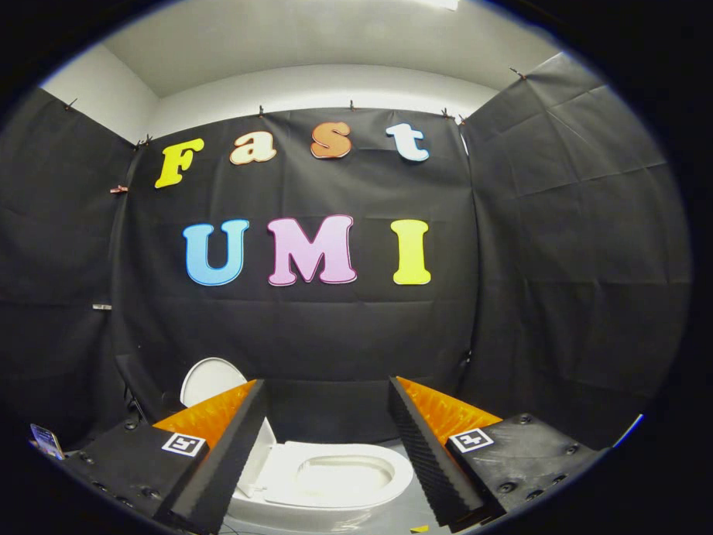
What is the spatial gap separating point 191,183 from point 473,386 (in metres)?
1.746

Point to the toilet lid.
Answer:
(211, 378)

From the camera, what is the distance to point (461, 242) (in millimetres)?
1002

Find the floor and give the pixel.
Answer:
[384, 523]

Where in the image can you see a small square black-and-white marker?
(183, 443)

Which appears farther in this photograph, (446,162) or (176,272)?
(446,162)

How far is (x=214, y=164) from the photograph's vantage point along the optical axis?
0.989m

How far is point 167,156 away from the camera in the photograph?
96.0cm

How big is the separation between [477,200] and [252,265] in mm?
1031

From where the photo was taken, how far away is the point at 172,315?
2.966 ft

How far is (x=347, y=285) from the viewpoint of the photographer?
0.987 m

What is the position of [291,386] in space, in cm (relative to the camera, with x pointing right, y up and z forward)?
(-27.0, -59.7, 94.1)

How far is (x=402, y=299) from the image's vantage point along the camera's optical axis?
0.991 meters

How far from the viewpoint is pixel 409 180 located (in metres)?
1.038

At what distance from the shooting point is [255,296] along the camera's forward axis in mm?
960

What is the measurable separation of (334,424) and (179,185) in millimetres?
1559

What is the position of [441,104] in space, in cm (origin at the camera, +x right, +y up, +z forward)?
(55.4, 112.5, 111.2)

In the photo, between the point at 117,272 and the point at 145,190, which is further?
the point at 145,190

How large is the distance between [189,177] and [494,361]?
1703 millimetres

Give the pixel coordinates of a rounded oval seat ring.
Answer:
(395,472)

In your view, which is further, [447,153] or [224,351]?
[447,153]
